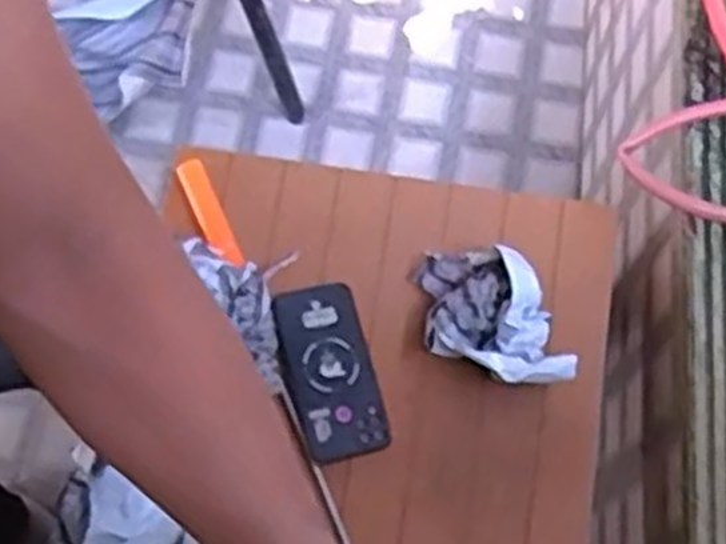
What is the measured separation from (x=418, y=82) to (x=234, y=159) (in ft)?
2.043

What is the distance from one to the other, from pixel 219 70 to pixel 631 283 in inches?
29.29

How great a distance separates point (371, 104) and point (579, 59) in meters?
0.325

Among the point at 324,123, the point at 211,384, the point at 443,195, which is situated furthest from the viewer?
the point at 324,123

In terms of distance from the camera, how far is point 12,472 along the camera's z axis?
1412 mm

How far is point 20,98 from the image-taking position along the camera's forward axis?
34.2 cm

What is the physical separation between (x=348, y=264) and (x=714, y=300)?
0.342 meters

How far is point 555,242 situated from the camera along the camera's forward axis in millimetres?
1037

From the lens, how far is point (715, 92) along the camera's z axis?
0.987 meters

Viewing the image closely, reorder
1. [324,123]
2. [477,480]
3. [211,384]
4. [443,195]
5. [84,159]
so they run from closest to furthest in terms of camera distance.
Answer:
1. [84,159]
2. [211,384]
3. [477,480]
4. [443,195]
5. [324,123]

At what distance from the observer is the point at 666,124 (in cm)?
99.8

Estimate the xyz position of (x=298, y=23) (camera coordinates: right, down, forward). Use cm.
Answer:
(-10.1, -38.7, 160.9)

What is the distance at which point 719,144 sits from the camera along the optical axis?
96.8 centimetres

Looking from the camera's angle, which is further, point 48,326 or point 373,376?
point 373,376

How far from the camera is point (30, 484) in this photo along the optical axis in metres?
1.407

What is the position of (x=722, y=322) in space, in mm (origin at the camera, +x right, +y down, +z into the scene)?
(318, 44, 918)

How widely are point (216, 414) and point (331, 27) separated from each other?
1275mm

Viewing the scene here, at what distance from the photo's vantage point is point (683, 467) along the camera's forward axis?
2.945 ft

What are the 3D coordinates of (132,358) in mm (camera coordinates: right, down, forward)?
(-89, 33, 400)

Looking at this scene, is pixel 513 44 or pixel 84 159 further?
pixel 513 44

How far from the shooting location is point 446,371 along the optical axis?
987 millimetres

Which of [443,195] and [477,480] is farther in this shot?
[443,195]

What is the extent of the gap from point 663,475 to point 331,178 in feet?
1.397
